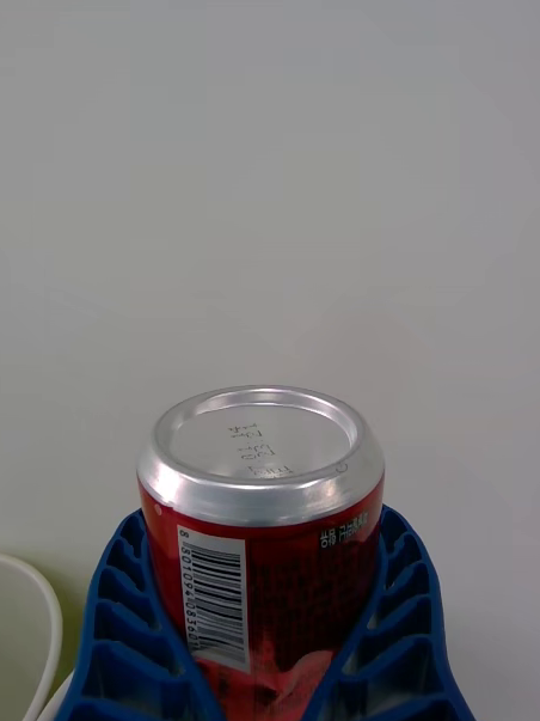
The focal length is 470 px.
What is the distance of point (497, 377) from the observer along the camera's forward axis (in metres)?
0.222

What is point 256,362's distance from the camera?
0.243 m

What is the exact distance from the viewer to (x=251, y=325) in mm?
236

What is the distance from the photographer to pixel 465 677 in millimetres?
301

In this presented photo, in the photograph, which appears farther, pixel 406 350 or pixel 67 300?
pixel 67 300

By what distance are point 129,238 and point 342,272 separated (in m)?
0.106

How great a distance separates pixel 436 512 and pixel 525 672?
0.130m

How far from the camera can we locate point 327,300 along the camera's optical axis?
22.4 centimetres

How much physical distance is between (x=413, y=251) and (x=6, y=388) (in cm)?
24.6

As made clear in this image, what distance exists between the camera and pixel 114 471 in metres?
0.292

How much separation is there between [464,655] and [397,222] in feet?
0.880

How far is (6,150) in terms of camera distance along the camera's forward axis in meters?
0.228

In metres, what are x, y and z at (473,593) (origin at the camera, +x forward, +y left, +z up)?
(0.274, -0.118, -0.136)

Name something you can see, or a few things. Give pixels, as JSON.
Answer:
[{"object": "can", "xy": [263, 533]}]

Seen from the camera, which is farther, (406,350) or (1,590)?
(1,590)

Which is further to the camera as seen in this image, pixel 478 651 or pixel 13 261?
pixel 478 651

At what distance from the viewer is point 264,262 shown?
0.732 feet

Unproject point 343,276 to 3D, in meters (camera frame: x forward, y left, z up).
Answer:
(0.218, -0.034, 0.039)
